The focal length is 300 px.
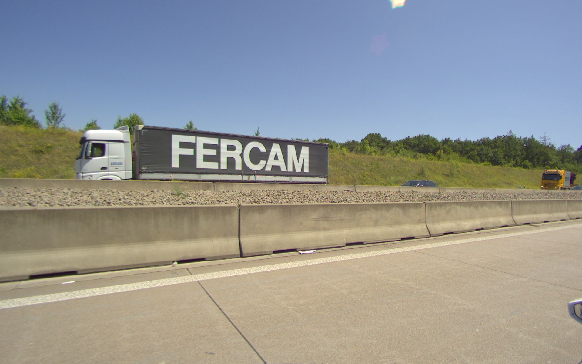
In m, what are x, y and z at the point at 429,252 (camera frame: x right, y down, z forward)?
(3.04, 1.46, 6.65)

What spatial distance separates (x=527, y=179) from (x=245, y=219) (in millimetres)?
92038

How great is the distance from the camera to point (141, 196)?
7011 millimetres

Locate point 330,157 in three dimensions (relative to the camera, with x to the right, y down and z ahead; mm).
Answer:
(3022, -2056, 24146)

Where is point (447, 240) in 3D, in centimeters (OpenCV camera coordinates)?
(424, 149, 822)

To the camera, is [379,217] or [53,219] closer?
[53,219]

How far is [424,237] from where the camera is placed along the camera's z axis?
28.3 ft

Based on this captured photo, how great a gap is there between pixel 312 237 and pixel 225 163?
44.9ft

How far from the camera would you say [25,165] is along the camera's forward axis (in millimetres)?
23638

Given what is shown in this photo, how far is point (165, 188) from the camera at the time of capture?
8.50 m

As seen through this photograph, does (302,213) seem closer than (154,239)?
No

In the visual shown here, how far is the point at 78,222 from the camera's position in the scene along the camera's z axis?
4872mm

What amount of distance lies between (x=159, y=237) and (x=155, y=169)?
13300 millimetres

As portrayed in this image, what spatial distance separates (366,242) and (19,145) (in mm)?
30854

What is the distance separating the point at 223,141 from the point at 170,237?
14.5m

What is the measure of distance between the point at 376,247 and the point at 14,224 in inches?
269

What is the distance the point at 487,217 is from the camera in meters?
11.4

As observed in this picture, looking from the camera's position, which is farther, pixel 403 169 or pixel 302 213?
pixel 403 169

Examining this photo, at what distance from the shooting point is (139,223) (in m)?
5.31

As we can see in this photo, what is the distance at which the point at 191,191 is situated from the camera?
8.10 metres

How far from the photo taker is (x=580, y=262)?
6161 mm

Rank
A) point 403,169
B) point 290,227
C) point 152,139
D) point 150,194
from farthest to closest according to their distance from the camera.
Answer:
point 403,169 > point 152,139 > point 150,194 > point 290,227

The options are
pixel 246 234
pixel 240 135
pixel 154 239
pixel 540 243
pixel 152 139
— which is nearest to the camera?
pixel 154 239
